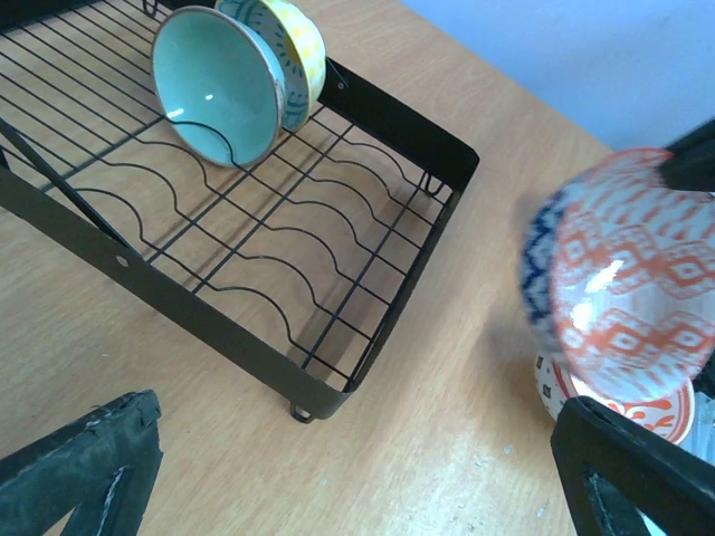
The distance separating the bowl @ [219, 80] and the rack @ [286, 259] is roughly 16.0 cm.
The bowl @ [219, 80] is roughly 11.5 cm across.
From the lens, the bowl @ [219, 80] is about 36.2 cm away.
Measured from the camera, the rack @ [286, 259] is 35.7 cm away.
